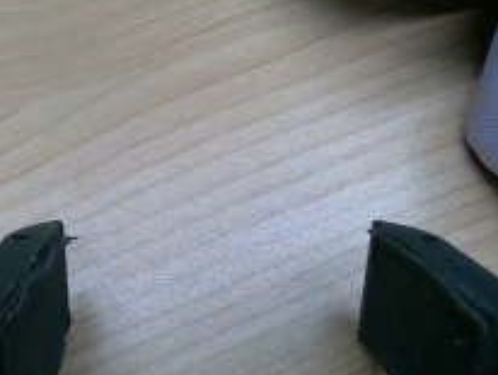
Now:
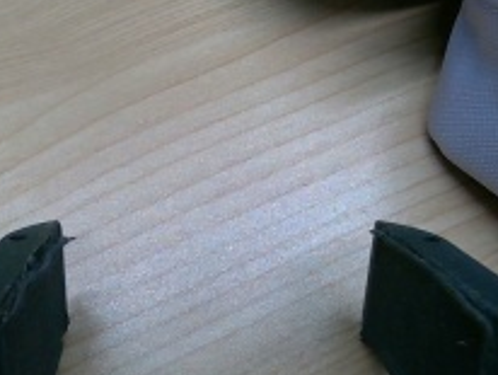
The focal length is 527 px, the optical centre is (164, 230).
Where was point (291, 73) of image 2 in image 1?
[327, 76]
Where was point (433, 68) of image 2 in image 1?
[473, 75]
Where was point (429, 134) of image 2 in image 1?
[466, 141]
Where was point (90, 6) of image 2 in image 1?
[127, 3]
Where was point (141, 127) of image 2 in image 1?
[177, 124]
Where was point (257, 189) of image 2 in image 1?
[292, 191]
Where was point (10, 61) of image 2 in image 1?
[48, 56]
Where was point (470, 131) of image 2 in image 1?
out of view
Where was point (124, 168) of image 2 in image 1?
[160, 165]
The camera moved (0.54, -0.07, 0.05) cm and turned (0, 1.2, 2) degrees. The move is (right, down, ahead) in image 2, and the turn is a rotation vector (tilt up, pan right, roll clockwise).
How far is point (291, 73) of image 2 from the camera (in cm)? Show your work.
In image 1: (327, 76)
Lens distortion: small
Without the rotation = (327, 76) rotated by (0, -1.2, -2) degrees = (310, 72)
Parallax in x = 310 - 291 = 19 px
Pixels from centre = 310 - 164 = 146 px
Depth = (focal length * move right - pixels from centre * move ahead) / parallax = (527 * 0.54 - 146 * 0.05) / 19 = (284.58 - 7.3) / 19 = 277.28 / 19 = 14.6 cm
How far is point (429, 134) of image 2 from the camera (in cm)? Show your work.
In image 1: (466, 141)
Lens distortion: small
Without the rotation = (466, 141) rotated by (0, -1.2, -2) degrees = (448, 132)
Parallax in x = 448 - 429 = 19 px
Pixels from centre = 448 - 164 = 284 px
Depth = (focal length * move right - pixels from centre * move ahead) / parallax = (527 * 0.54 - 284 * 0.05) / 19 = (284.58 - 14.2) / 19 = 270.38 / 19 = 14.2 cm
